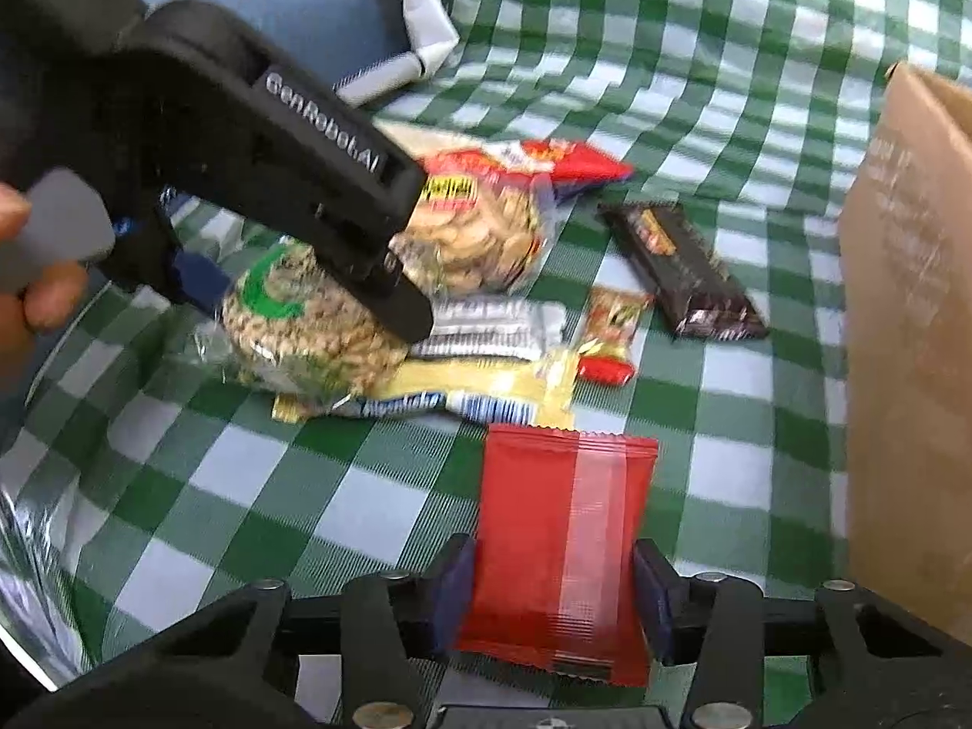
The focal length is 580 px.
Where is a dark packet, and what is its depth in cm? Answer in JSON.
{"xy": [702, 300], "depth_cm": 26.7}
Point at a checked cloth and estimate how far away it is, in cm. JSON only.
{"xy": [719, 45], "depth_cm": 46.2}
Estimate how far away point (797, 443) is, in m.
0.228
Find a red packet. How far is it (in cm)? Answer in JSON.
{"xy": [565, 498], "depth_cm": 14.0}
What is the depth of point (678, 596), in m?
0.097
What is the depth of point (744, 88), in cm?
47.9
